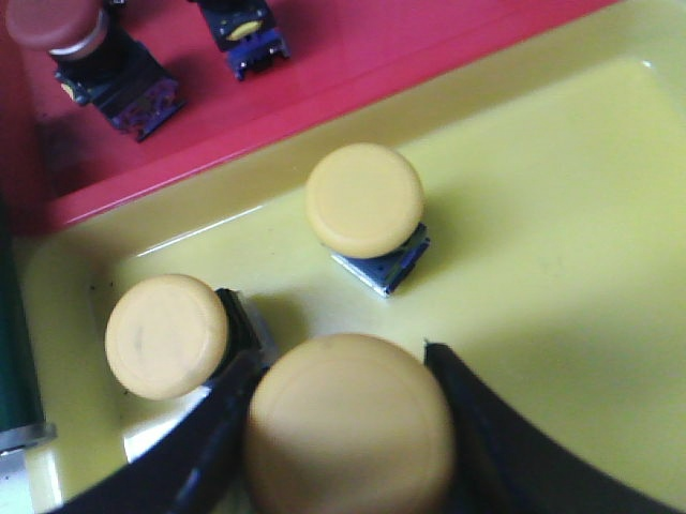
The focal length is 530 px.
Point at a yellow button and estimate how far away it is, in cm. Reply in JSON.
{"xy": [349, 429], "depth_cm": 8.5}
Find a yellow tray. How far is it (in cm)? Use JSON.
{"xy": [558, 214], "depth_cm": 23.5}
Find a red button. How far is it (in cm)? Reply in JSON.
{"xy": [59, 24], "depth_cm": 20.0}
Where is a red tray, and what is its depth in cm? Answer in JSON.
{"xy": [354, 55], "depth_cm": 26.7}
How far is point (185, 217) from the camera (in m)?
0.246
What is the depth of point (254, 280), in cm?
24.4
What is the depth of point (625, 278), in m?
0.224
